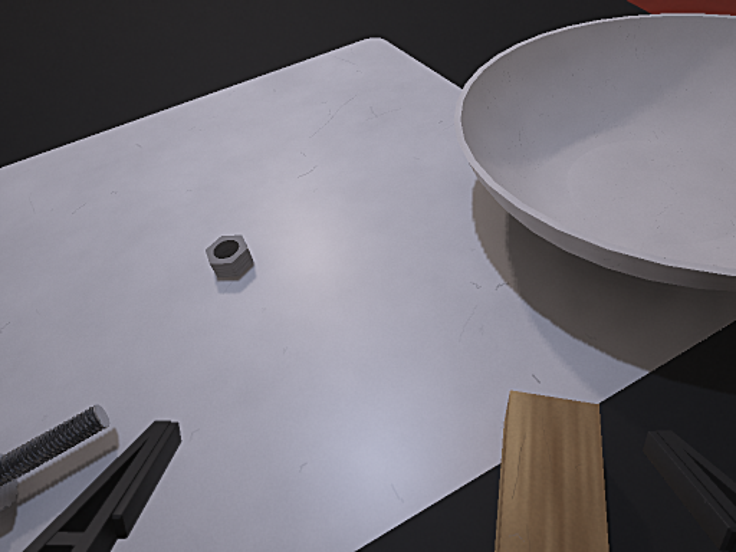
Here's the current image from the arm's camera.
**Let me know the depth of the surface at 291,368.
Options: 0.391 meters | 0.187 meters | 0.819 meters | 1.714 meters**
0.187 meters

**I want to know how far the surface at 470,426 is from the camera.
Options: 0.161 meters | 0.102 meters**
0.161 meters

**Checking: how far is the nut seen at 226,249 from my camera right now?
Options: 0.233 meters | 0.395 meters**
0.233 meters

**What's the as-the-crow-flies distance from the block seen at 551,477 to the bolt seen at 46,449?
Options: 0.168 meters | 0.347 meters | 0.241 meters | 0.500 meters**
0.168 meters

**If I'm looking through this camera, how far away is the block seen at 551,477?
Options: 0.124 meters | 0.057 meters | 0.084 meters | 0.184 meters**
0.124 meters

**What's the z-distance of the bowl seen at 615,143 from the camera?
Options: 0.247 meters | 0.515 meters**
0.247 meters

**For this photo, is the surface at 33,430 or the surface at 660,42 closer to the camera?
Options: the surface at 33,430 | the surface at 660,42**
the surface at 33,430

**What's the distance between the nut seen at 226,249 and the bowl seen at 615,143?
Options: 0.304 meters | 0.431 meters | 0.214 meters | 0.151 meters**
0.214 meters

